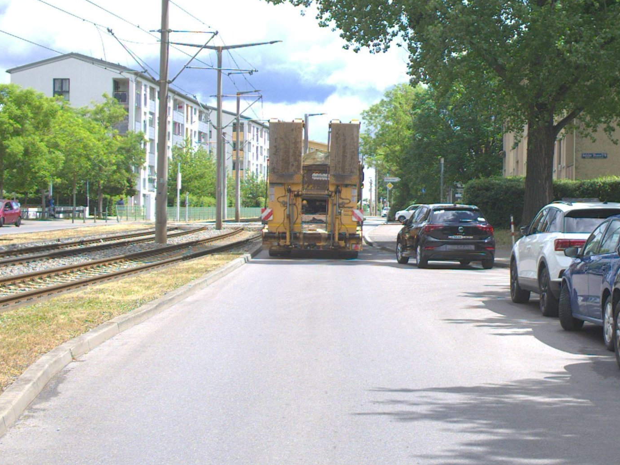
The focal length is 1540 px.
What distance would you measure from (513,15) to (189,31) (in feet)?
39.0

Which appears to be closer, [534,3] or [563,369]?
[563,369]

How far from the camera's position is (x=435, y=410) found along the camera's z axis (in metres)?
11.4

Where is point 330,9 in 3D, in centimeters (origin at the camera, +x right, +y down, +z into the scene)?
(60, -650, 4503)

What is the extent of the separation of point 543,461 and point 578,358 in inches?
247

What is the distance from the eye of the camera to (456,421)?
10961 mm

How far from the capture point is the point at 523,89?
45.3 metres

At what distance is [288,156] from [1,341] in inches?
894

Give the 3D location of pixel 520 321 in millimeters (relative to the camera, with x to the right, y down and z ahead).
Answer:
(2737, 1157, 19945)

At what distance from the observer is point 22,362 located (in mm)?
13719

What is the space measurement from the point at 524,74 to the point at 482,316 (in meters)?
23.7

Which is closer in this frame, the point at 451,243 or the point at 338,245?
the point at 451,243

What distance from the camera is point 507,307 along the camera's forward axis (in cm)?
2236

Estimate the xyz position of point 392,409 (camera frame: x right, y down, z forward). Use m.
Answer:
(0.63, 1.33, 11.63)

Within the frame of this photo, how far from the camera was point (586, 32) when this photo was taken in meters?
41.2

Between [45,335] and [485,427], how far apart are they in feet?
23.4

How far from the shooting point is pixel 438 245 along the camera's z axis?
111 ft

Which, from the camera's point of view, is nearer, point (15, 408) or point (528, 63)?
point (15, 408)

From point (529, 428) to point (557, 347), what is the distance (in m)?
5.97

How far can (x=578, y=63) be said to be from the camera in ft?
156

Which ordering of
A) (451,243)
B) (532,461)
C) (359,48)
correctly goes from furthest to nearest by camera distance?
(359,48) → (451,243) → (532,461)

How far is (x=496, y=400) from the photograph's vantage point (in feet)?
39.7

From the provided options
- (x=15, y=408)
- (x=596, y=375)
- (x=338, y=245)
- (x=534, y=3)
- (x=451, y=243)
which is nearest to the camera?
(x=15, y=408)
